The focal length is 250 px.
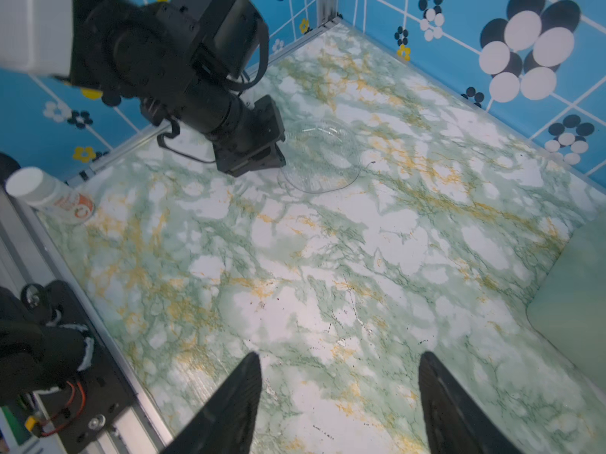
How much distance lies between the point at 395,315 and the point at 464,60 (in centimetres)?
49.3

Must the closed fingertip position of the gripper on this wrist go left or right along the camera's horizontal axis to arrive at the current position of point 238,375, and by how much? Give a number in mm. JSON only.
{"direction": "left", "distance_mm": 32}

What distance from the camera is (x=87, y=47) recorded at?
0.588 ft

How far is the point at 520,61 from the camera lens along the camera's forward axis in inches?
16.13

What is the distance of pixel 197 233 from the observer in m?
0.423

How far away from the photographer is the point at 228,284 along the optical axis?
1.269ft

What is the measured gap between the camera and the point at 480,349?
1.074ft

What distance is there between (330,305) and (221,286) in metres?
0.161

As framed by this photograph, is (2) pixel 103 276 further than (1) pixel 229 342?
Yes

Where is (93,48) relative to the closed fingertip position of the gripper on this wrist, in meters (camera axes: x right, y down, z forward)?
(-0.147, -0.158, 0.086)

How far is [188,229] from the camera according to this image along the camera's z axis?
1.403ft

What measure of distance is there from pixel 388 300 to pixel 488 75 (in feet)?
1.524

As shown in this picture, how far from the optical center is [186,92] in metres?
0.250

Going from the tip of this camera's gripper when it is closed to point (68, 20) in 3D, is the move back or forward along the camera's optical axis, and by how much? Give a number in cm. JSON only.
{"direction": "forward", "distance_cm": 7.2}

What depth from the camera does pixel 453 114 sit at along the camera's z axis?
1.650 feet

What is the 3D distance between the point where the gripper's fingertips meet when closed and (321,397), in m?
0.273

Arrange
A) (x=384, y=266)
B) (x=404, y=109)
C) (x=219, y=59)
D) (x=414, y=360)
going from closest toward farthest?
(x=219, y=59) < (x=414, y=360) < (x=384, y=266) < (x=404, y=109)

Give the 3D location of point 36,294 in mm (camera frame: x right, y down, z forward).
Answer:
(-350, 83, 387)

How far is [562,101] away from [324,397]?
60.7 cm

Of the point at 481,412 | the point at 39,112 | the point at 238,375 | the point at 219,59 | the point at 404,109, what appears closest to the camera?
the point at 481,412

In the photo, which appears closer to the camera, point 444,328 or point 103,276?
point 444,328

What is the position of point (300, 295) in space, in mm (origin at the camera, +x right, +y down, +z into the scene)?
(0, 93, 374)

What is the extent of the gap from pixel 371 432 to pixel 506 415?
175mm

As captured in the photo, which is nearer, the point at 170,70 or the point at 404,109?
the point at 170,70

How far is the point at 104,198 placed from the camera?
45.9 cm

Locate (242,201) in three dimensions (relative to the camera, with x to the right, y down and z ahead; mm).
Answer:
(-97, -41, 443)

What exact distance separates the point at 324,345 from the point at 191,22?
360 millimetres
